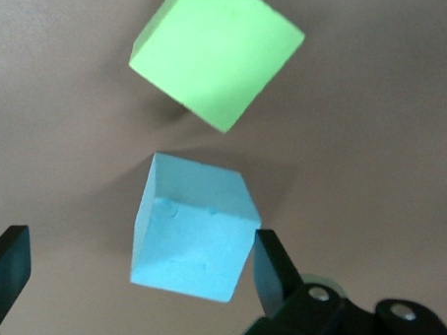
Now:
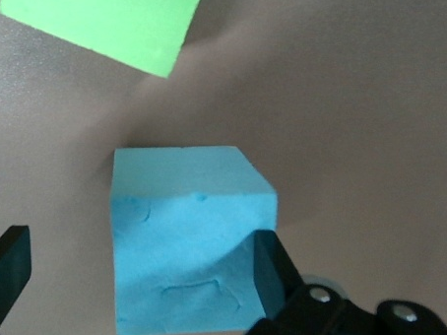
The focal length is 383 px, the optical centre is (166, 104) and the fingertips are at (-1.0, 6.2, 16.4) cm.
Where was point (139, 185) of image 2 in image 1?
[172, 190]
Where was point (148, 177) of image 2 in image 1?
[178, 185]
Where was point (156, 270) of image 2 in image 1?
[169, 248]
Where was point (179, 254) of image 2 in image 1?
[187, 242]
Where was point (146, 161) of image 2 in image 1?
[177, 169]
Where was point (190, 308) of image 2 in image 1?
[183, 277]
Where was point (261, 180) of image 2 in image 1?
[252, 208]
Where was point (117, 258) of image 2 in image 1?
[147, 233]
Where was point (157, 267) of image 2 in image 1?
[170, 246]
